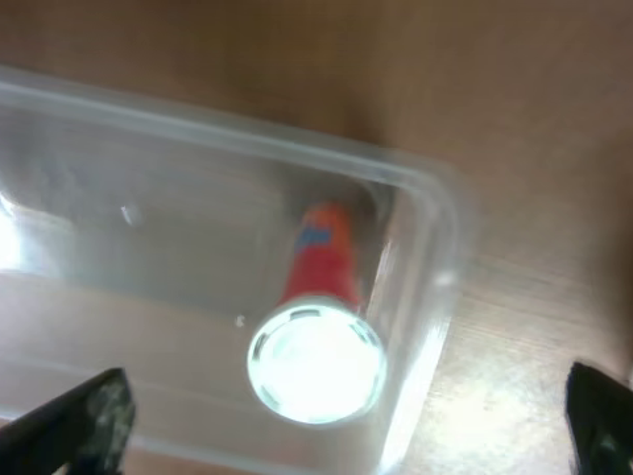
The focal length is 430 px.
How far is the fingertip position from the container @ 112,203?

Estimated at 206 millimetres.

